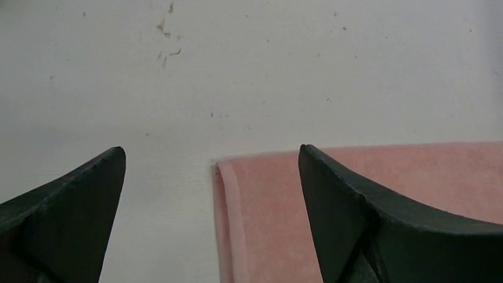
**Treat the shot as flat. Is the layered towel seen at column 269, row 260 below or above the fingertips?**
Below.

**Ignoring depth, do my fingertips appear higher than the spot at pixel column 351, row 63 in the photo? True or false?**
False.

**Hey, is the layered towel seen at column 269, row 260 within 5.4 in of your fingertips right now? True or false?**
False.

